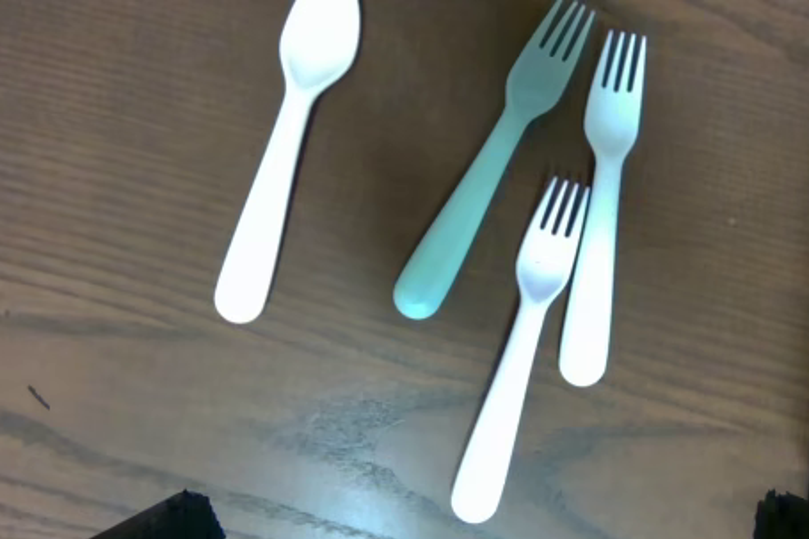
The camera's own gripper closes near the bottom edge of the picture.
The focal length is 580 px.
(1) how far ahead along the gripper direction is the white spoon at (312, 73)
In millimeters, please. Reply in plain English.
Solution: Something like 208 millimetres.
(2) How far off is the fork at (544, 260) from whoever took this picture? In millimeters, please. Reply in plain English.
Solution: Around 266 millimetres.
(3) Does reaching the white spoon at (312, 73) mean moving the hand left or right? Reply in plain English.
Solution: Looks like left.
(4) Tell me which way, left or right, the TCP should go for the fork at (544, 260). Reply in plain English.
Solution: Easy: right.
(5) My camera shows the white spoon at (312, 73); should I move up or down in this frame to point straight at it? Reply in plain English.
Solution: Up.
